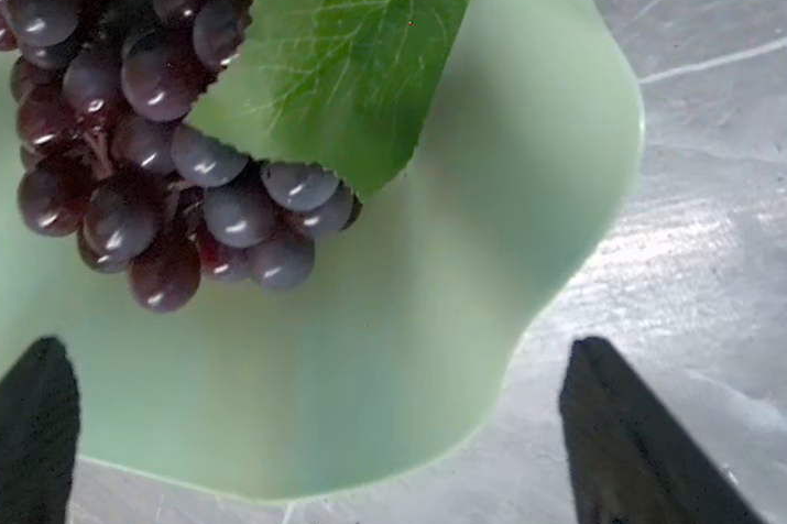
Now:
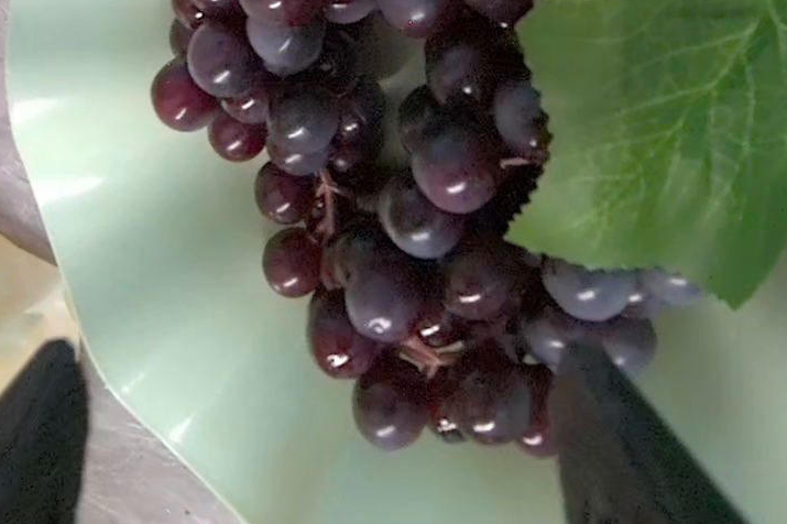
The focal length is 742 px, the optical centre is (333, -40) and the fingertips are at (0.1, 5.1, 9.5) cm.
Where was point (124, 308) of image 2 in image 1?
out of view
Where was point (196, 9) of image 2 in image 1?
out of view
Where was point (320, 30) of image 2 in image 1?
out of view
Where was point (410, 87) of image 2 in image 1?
out of view
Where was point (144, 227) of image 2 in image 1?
out of view
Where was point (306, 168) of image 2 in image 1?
[53, 61]
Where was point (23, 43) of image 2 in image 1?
out of view
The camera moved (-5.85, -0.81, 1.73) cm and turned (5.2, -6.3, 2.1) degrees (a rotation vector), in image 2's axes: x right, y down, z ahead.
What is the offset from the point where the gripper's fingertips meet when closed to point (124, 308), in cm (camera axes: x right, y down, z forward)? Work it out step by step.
Match in image 1: out of view, so can't triangulate
Estimated depth ~ 21.2 cm
Right of the camera ~ -6.0 cm
Down from the camera ~ 9.3 cm
Offset = (right, down, depth) - fingertips = (-6.0, 9.3, 21.2) - (0.1, 5.1, 9.5) = (-6.1, 4.2, 11.7) cm
Between the fingers? no
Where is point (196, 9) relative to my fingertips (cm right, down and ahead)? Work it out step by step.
Match in image 1: out of view, so can't triangulate
Estimated depth ~ 19.8 cm
Right of the camera = (x - centre x) * depth / focal length = (196 - 333) * 19.8 / 742 = -3.7 cm
Down from the camera = (y - centre y) * depth / focal length = (9 - (-40)) * 19.8 / 742 = 1.3 cm
Offset = (right, down, depth) - fingertips = (-3.7, 1.3, 19.8) - (0.1, 5.1, 9.5) = (-3.8, -3.8, 10.3) cm
Between the fingers? no
